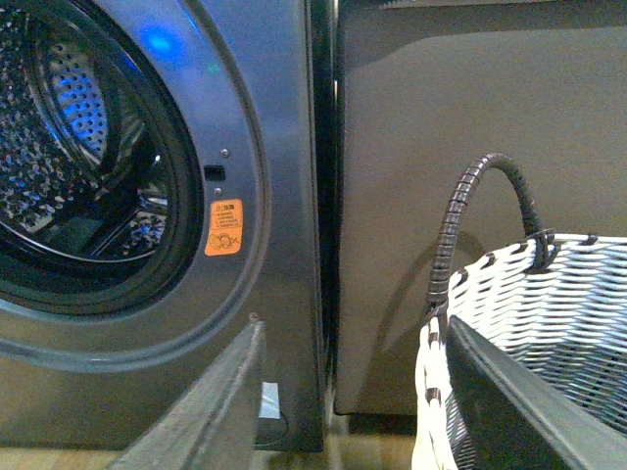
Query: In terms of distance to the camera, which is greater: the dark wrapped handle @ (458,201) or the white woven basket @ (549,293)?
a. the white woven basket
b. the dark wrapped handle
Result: a
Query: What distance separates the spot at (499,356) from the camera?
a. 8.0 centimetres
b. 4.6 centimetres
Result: a
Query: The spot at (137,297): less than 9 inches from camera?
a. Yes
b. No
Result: b
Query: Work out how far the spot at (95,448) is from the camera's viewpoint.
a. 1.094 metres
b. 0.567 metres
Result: b
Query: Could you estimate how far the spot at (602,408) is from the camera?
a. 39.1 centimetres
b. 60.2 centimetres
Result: a
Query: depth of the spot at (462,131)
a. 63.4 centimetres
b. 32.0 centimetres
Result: b
